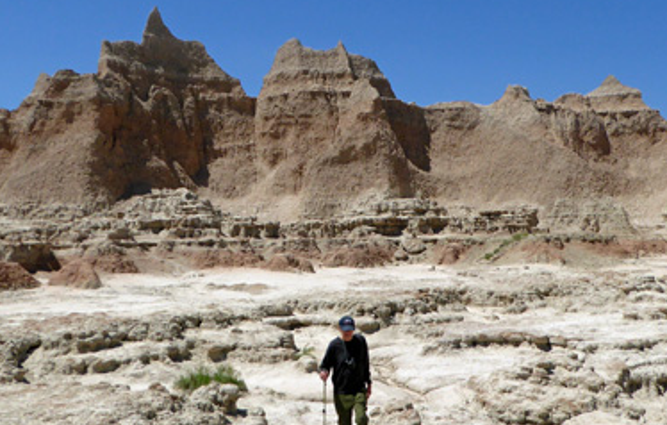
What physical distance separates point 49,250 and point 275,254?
11.3 metres

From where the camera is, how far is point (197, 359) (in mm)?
12053

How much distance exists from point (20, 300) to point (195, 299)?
4.92m

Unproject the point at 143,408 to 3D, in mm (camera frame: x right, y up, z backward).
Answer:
(-2009, -2056, -7996)

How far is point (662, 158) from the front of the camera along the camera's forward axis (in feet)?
255

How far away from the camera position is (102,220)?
44.0m

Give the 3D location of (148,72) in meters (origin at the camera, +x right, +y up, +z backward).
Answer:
(-17.54, 13.32, -69.45)

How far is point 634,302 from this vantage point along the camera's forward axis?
56.4ft

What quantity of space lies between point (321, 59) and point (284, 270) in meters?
42.6

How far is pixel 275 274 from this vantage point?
3328 cm

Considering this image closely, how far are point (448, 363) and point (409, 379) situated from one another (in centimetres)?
94

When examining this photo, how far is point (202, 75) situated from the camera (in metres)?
72.3

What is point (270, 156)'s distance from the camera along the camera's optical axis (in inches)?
2721

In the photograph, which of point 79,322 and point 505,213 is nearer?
point 79,322

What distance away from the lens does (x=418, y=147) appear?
72892mm

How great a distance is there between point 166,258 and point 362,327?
23554mm

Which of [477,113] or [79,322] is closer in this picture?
[79,322]

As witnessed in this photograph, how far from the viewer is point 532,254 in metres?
35.9

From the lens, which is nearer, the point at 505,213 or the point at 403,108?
the point at 505,213

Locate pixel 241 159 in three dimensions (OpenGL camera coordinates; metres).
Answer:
(-8.74, 5.05, -70.09)

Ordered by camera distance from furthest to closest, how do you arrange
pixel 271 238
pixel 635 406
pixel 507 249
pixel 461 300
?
1. pixel 271 238
2. pixel 507 249
3. pixel 461 300
4. pixel 635 406

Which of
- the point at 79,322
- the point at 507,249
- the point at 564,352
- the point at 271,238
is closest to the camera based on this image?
the point at 564,352

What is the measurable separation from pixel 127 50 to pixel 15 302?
52615 millimetres
